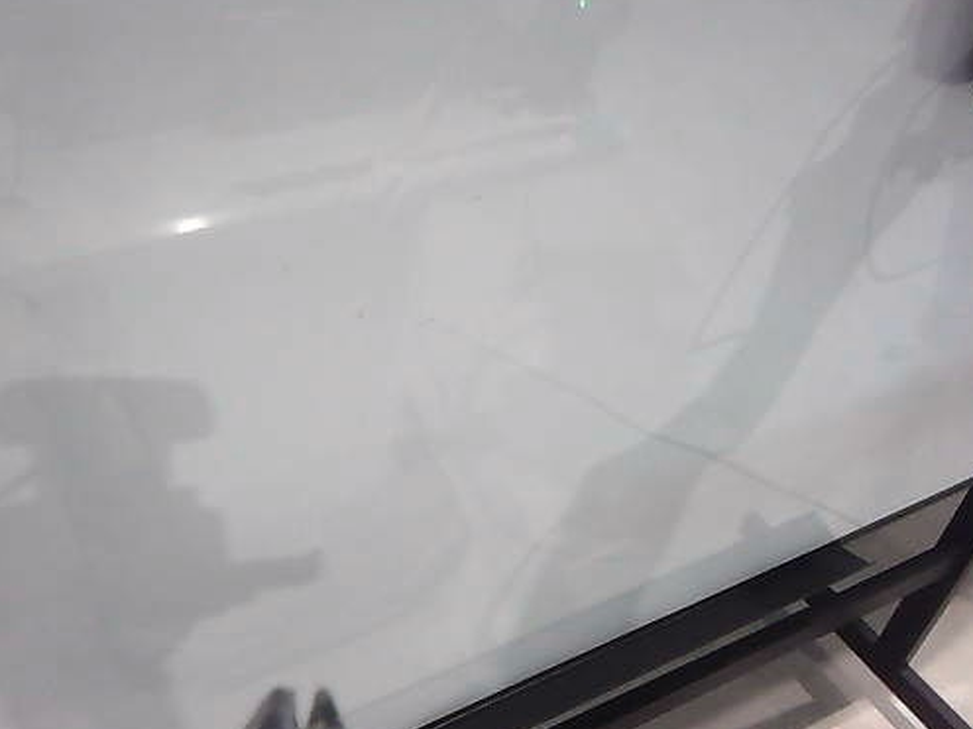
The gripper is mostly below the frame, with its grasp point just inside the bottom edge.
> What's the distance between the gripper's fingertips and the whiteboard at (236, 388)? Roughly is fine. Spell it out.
twenty-six centimetres
